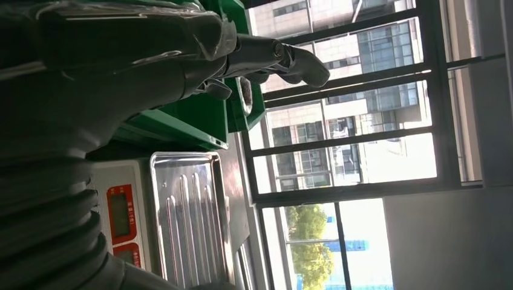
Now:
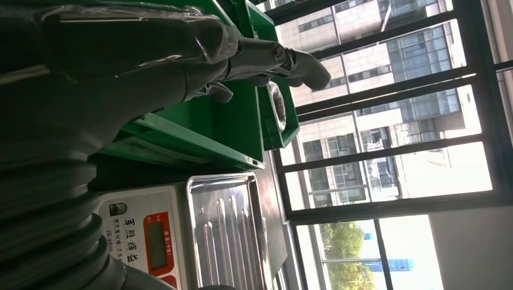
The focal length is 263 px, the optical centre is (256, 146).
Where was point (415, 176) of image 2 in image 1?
[375, 164]
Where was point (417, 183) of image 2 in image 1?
[376, 170]
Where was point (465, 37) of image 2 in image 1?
[424, 35]
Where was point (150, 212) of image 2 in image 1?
[113, 184]
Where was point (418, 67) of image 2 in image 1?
[384, 61]
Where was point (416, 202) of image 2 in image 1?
[373, 187]
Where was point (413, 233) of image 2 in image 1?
[369, 216]
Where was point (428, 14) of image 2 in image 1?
[396, 10]
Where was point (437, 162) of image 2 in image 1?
[395, 151]
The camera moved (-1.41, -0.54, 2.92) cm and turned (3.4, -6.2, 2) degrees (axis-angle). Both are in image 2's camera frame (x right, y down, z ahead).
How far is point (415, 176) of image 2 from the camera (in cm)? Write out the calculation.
Match in image 1: (375, 164)
Lens distortion: small
Without the rotation = (375, 164) rotated by (-3.4, 6.2, -2) degrees = (413, 176)
Shift in x = 413 - 415 = -2 px, too small to triangulate
Depth by eye ≈ 198.0 cm
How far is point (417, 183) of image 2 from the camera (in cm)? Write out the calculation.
Match in image 1: (376, 170)
Lens distortion: small
Without the rotation = (376, 170) rotated by (-3.4, 6.2, -2) degrees = (414, 183)
Shift in x = 414 - 417 = -3 px, too small to triangulate
Depth by eye ≈ 197.5 cm
